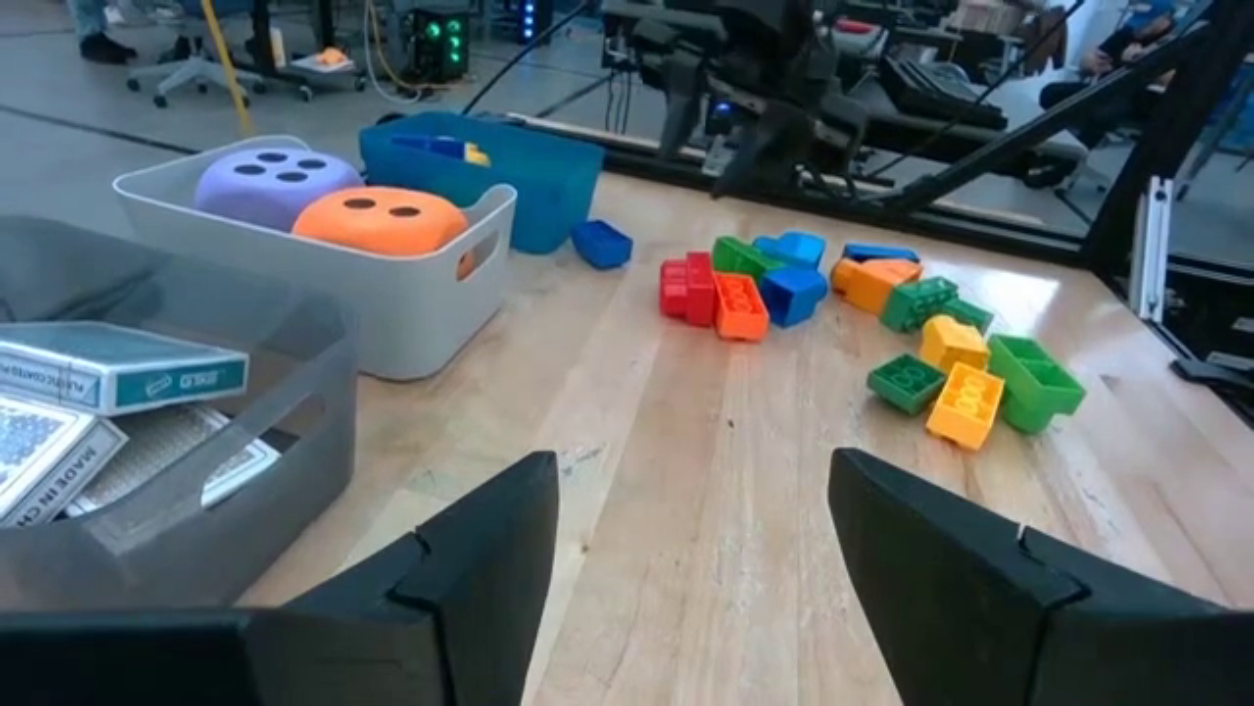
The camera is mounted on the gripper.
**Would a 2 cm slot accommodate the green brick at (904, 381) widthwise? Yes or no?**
No

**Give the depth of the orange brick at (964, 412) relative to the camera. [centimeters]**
38.3 cm

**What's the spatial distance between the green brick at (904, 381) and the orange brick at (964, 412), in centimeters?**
4.1 cm

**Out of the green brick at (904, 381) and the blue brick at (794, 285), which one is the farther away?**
The blue brick

